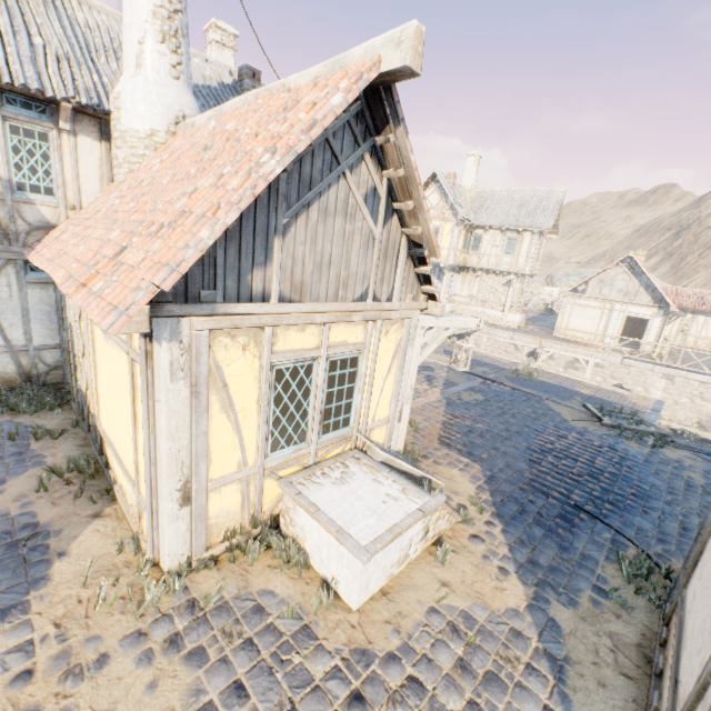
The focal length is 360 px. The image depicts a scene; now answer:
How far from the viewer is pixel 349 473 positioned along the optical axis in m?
5.11

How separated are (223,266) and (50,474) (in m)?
4.70

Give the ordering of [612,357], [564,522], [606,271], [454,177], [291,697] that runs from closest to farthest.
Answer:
1. [291,697]
2. [564,522]
3. [612,357]
4. [606,271]
5. [454,177]

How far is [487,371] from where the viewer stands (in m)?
14.1

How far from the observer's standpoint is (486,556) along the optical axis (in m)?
4.92

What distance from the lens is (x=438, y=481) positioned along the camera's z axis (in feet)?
20.5

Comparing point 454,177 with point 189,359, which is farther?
point 454,177

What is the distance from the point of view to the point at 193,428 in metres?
3.70

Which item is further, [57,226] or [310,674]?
[57,226]

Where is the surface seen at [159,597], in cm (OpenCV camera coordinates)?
(-206, 253, 373)

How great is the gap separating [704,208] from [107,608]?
107m

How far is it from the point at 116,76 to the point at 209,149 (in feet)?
18.1

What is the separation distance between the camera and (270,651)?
343 cm

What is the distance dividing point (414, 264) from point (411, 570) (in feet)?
14.2

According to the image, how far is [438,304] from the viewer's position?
605cm

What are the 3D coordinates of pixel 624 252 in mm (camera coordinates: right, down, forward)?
(59157, -22565, 78062)

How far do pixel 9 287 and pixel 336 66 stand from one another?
757 centimetres

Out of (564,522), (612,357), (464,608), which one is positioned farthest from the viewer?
(612,357)

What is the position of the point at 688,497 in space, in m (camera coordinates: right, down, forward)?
(6.58, 2.80, 7.03)

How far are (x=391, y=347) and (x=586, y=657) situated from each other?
4325 millimetres

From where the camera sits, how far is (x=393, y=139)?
4.24 meters

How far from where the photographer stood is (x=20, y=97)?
648 centimetres

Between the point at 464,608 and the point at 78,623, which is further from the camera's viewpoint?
the point at 464,608
